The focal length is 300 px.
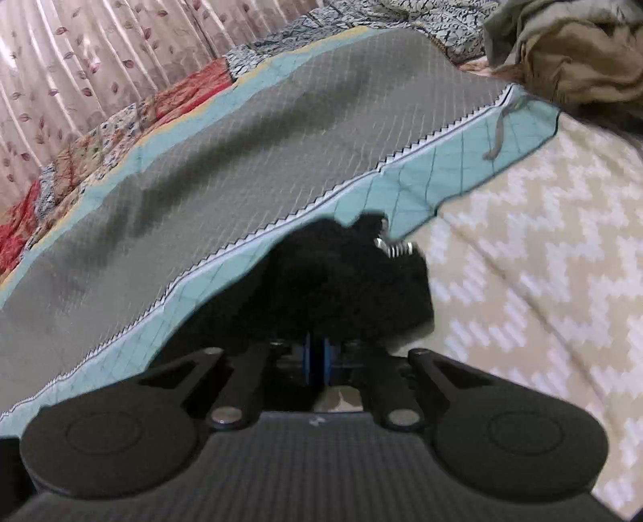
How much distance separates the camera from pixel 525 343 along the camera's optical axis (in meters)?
0.117

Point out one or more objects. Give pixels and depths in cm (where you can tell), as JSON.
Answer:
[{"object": "bedspread", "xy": [209, 169], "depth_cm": 31.1}, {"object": "small metal clasp", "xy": [392, 247]}]

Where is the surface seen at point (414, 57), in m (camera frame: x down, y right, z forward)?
(-0.255, 0.119, 0.304)

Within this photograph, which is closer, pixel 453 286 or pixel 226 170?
pixel 453 286

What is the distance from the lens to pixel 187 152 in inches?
12.43

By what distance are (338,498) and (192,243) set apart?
0.296 meters

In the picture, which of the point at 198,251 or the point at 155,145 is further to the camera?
the point at 155,145

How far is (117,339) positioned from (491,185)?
37.7 centimetres

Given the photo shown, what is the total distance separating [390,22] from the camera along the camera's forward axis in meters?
0.448

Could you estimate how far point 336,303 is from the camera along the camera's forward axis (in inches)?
5.62

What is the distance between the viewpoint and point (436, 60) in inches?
11.95

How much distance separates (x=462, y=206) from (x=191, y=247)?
254 mm

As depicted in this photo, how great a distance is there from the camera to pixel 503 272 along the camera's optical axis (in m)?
0.146

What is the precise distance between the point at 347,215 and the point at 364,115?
150 mm

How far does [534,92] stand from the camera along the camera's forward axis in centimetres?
22.2

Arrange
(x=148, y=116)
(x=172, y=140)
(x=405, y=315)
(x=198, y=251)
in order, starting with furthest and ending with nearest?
1. (x=148, y=116)
2. (x=172, y=140)
3. (x=198, y=251)
4. (x=405, y=315)

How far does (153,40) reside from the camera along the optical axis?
0.654 meters

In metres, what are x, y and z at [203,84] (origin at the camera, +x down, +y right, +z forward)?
(-0.429, -0.291, 0.608)
